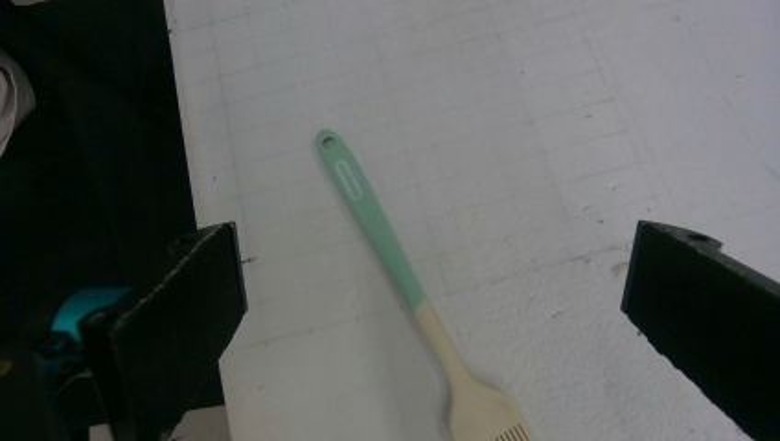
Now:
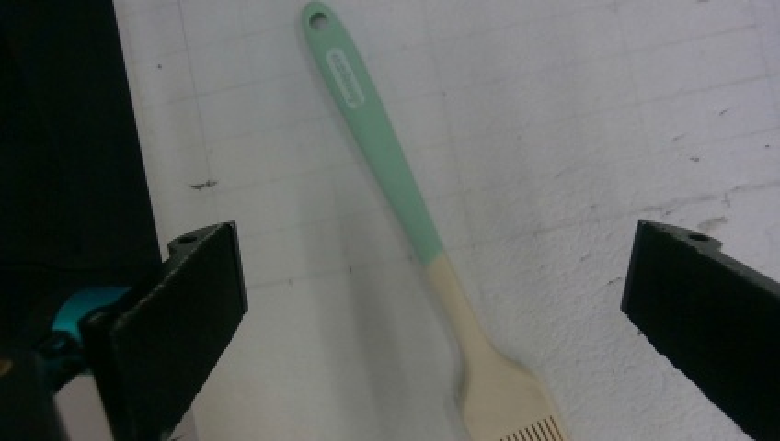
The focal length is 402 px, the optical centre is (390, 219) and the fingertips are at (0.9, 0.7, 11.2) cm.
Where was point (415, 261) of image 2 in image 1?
[405, 309]
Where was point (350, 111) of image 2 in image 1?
[352, 202]
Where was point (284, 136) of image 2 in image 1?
[304, 222]
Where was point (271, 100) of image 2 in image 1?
[295, 197]
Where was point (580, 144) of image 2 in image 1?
[518, 215]
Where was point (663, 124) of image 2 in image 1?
[574, 198]
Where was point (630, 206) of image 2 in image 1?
[560, 258]
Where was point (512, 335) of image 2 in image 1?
[484, 362]
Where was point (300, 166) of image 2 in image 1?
[317, 243]
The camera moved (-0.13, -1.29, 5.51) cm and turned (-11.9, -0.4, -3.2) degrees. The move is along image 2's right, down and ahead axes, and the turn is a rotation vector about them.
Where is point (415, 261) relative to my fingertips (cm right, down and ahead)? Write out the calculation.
In image 1: (405, 309)
Lens distortion: small
Without the rotation = (405, 309) rotated by (11.9, 0.4, 3.2) degrees = (405, 225)
Disparity in y = 225 − 261 = -36 px
Pixels from centre = 225 − 219 = 6 px
Depth = (focal length × move down − pixels from centre × move ahead) ÷ disparity = (402 × (-1.29) − 6 × 5.51) ÷ (-36) = (-518.58 − 33.06) ÷ (-36) = -551.64 ÷ (-36) = 15.3 cm
Right of the camera = (x − centre x) × depth ÷ focal length = (415 − 390) × 15.3 ÷ 402 = 1.0 cm
Down from the camera = (y − centre y) × depth ÷ focal length = (261 − 219) × 15.3 ÷ 402 = 1.6 cm
Offset = (right, down, depth) − fingertips = (1.0, 1.6, 15.3) − (0.9, 0.7, 11.2) = (0.1, 0.9, 4.1) cm
Between the fingers? no
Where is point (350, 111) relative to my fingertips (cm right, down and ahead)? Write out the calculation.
In image 1: (352, 202)
Lens distortion: small
Without the rotation = (352, 202) rotated by (11.9, 0.4, 3.2) degrees = (357, 114)
Disparity in x = 357 − 350 = 7 px, too small to triangulate
Depth by eye ≈ 14.9 cm
Right of the camera = (x − centre x) × depth ÷ focal length = (350 − 390) × 14.9 ÷ 402 = -1.5 cm
Down from the camera = (y − centre y) × depth ÷ focal length = (111 − 219) × 14.9 ÷ 402 = -4.0 cm
Offset = (right, down, depth) − fingertips = (-1.5, -4.0, 14.9) − (0.9, 0.7, 11.2) = (-2.4, -4.7, 3.7) cm
Between the fingers? no
